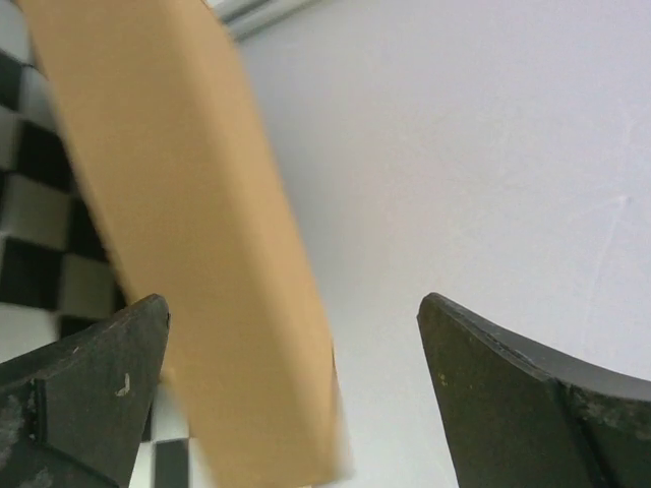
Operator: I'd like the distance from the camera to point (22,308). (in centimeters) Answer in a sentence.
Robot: It's roughly 21.0 centimetres from the lens.
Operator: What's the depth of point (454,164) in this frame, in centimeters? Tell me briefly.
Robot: Somewhere near 39.1 centimetres.
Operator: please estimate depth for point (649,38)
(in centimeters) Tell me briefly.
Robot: 33.1 centimetres.
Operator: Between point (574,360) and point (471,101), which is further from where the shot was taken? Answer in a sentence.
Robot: Point (471,101) lies farther out.
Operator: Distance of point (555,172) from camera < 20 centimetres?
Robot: no
